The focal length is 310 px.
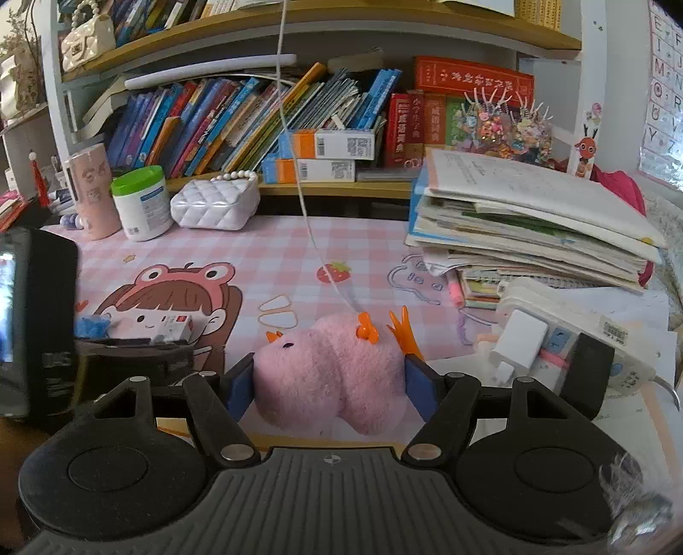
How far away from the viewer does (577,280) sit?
10.09 inches

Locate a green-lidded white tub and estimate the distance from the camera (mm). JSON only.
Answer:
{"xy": [143, 205], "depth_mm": 412}

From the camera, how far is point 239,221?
42.9 centimetres

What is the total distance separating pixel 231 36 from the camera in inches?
16.43

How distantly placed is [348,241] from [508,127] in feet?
1.02

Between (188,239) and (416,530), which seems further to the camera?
(188,239)

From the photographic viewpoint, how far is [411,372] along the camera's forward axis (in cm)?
12.1

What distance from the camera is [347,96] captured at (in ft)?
1.46

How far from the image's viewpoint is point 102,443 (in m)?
0.05

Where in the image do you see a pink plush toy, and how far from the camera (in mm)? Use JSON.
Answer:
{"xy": [329, 376], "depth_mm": 120}

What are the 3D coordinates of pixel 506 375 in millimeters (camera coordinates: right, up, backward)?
(141, -73, -219)

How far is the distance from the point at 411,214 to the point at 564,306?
7.14 inches

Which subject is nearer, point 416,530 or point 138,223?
point 416,530

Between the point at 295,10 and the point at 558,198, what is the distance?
15.69 inches

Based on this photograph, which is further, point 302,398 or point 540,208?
point 540,208

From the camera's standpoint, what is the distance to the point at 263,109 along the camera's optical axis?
1.580 feet

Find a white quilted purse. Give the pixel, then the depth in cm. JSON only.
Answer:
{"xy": [216, 205], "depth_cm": 41.2}

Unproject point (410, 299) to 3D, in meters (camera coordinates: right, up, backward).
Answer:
(0.084, -0.017, -0.327)

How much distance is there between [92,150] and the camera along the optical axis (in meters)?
0.39

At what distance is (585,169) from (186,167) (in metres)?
0.70
